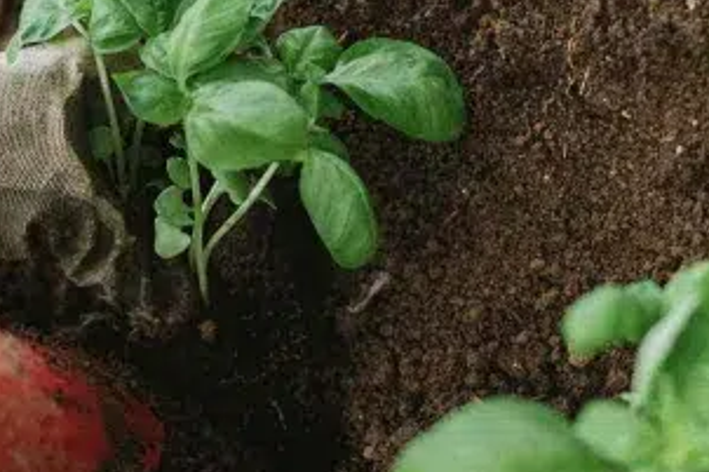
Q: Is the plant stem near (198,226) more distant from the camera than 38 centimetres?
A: yes
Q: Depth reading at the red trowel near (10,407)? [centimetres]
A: The range from the camera to the red trowel near (10,407) is 73.8 centimetres.
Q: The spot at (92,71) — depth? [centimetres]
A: In this image, the depth of the spot at (92,71) is roughly 85.3 centimetres.
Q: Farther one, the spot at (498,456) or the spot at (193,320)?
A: Between the spot at (193,320) and the spot at (498,456), the one that lies farther from the camera is the spot at (193,320).
